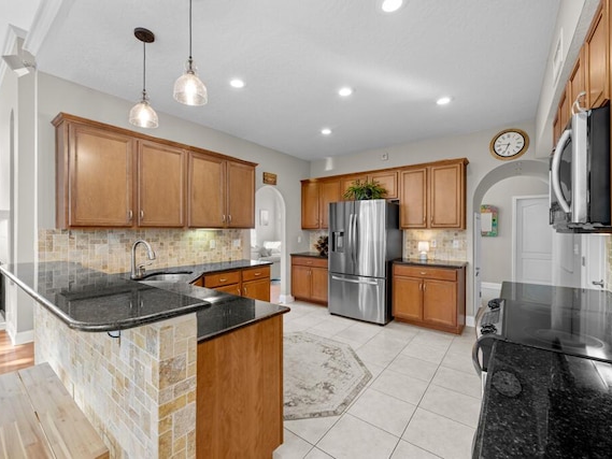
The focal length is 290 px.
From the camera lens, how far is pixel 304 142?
4.70 m

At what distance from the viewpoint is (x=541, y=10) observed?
1.88 m

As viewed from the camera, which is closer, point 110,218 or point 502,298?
point 502,298

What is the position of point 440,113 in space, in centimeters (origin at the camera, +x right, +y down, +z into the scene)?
(161, -140, 353)

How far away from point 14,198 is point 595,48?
14.3 feet

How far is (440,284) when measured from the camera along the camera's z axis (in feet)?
12.8

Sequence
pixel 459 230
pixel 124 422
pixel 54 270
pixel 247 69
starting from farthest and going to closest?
pixel 459 230, pixel 247 69, pixel 54 270, pixel 124 422

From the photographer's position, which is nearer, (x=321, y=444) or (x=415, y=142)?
(x=321, y=444)

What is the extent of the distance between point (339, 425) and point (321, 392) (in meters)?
0.40

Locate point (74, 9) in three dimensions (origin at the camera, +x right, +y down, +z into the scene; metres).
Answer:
(-1.54, -1.47, 1.88)

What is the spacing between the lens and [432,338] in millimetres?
3733

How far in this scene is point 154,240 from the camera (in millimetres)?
3386

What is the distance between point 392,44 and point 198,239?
3099mm

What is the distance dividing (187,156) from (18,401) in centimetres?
266

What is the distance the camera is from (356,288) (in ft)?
14.3

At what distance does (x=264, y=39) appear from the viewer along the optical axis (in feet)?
7.10

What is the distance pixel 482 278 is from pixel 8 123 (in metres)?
8.69

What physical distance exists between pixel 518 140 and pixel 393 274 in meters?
2.39

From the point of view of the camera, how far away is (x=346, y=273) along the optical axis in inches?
176

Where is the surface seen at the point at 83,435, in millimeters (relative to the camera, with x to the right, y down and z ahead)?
(-922, 853, 1169)

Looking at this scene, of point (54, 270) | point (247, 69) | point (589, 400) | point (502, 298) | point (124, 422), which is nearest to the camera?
point (589, 400)

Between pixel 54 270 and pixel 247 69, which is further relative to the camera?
pixel 247 69

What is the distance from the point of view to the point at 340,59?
2.43 metres
